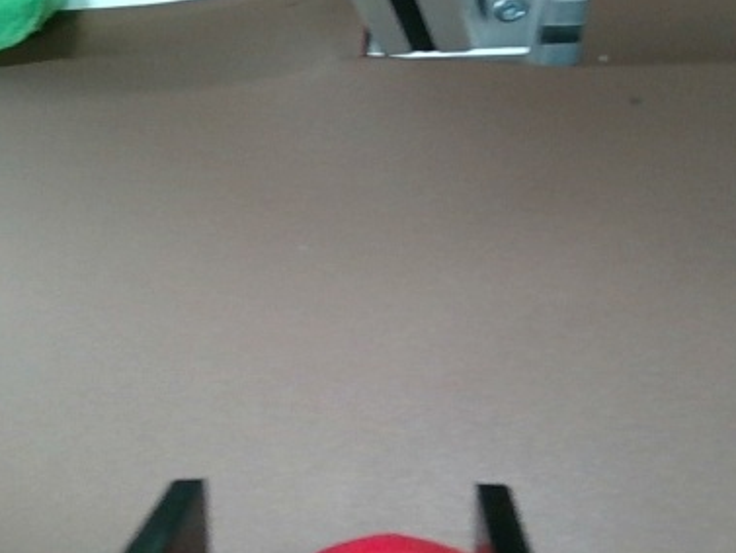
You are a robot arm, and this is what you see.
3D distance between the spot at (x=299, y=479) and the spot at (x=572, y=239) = 4.6 inches
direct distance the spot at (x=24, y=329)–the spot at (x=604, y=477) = 9.0 inches
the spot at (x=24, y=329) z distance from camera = 12.2 inches
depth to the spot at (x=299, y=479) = 9.5 inches
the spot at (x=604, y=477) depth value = 8.3 inches
